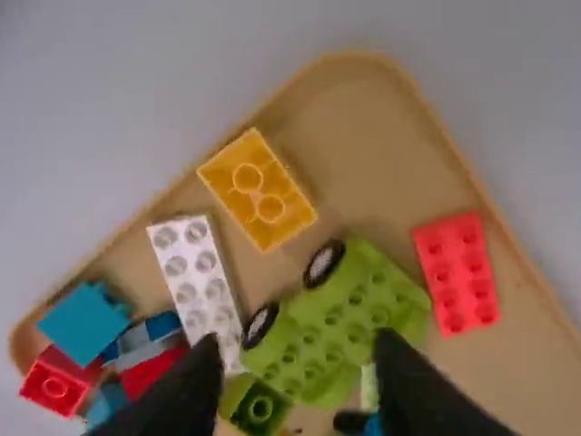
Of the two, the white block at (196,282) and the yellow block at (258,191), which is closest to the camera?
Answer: the yellow block
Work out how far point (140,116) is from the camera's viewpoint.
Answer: 17.4 cm
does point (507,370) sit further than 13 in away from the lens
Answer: no
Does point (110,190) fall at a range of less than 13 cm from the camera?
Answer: no
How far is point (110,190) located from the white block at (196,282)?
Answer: 6.7 cm
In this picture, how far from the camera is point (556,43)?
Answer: 16.2 cm
